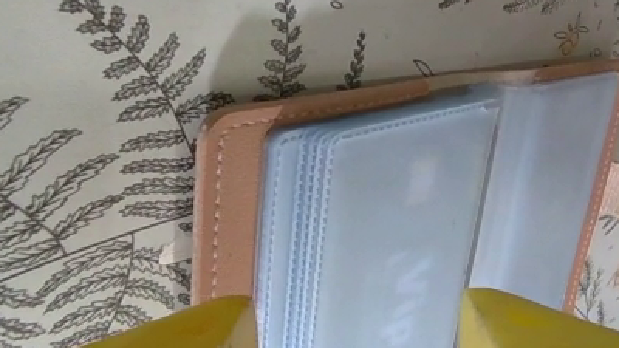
lateral correction for the stacked sleeves @ (x=373, y=240): right: 0.4 cm
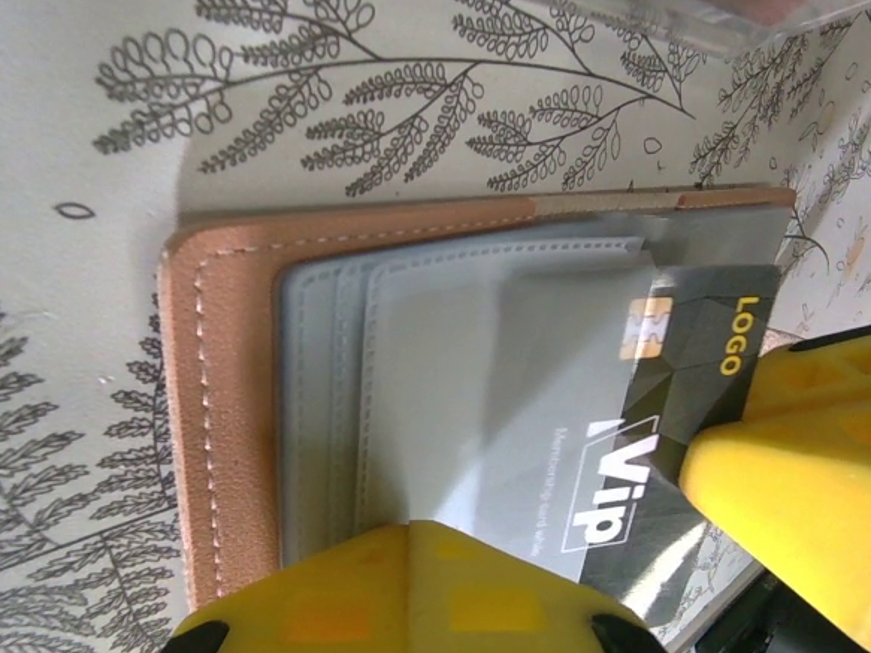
lateral correction for the dark credit card @ (x=662, y=413): right: 4.8 cm
